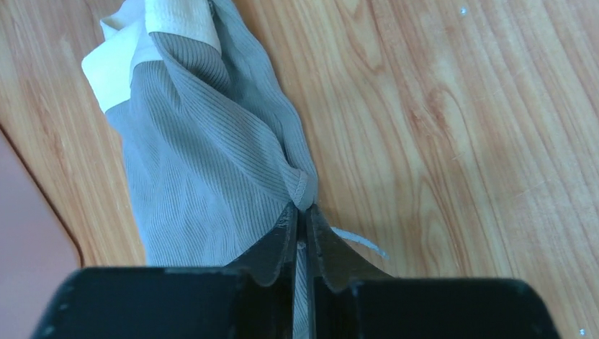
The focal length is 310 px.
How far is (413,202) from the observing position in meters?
0.127

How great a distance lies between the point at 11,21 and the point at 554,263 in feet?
1.403

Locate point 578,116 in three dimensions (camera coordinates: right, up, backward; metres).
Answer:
(0.088, 0.017, -0.096)

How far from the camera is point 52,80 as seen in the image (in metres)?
0.268

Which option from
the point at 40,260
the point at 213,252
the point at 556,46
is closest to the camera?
the point at 556,46

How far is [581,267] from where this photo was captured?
101 millimetres

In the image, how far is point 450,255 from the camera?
0.122m

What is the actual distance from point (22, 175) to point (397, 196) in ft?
1.185

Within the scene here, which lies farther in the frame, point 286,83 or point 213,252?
point 213,252

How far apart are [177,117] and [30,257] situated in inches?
8.48

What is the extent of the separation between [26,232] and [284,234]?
0.288 meters

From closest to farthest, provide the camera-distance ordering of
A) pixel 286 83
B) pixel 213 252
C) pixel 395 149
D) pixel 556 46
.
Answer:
1. pixel 556 46
2. pixel 395 149
3. pixel 286 83
4. pixel 213 252

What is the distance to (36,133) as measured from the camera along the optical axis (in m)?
0.301

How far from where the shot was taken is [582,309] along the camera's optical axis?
4.04 inches

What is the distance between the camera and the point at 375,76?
127mm

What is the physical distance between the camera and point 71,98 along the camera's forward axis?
25.7cm

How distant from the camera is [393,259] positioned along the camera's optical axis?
0.443 feet

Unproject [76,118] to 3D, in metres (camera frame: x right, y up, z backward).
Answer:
(-0.183, 0.042, -0.257)

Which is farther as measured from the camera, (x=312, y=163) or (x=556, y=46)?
(x=312, y=163)

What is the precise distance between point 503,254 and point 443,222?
0.023 metres

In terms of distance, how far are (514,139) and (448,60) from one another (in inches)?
1.42

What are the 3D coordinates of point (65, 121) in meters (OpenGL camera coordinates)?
(-0.201, 0.041, -0.268)

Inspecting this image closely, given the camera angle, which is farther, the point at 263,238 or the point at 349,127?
the point at 349,127
